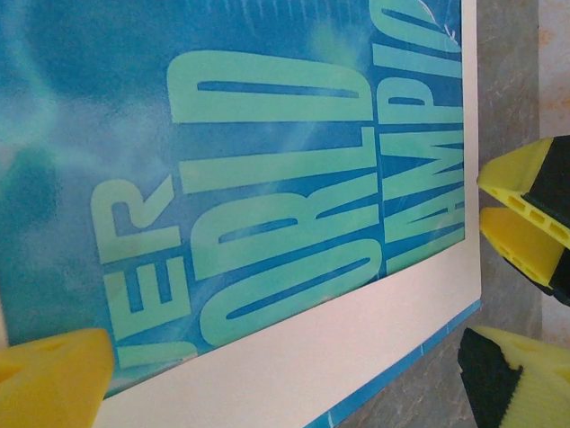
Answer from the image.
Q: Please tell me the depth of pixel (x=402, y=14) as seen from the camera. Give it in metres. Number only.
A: 0.188
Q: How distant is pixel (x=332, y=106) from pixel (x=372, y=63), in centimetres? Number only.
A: 3.9
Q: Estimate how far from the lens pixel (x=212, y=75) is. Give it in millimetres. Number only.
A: 117
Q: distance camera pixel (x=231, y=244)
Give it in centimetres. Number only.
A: 12.6
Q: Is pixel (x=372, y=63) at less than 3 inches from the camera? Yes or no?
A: No
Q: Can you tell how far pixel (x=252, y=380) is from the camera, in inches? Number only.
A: 5.3
